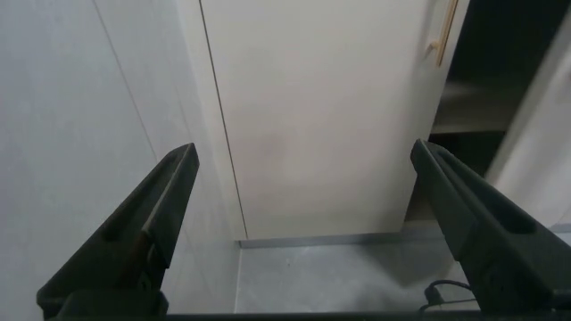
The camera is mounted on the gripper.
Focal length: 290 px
Between the grey floor at pixel x=358, y=276 and point x=455, y=144, the one lying at greater depth is the grey floor at pixel x=358, y=276.
Ranking point x=196, y=212 and point x=563, y=189 by depth, the farther comes out as point x=563, y=189.
The actual distance between the grey floor at pixel x=358, y=276 and point x=455, y=144 is close to 42.1 cm.
Measured in 3D, the distance from point x=563, y=189 to point x=558, y=193 is 1.7 cm.
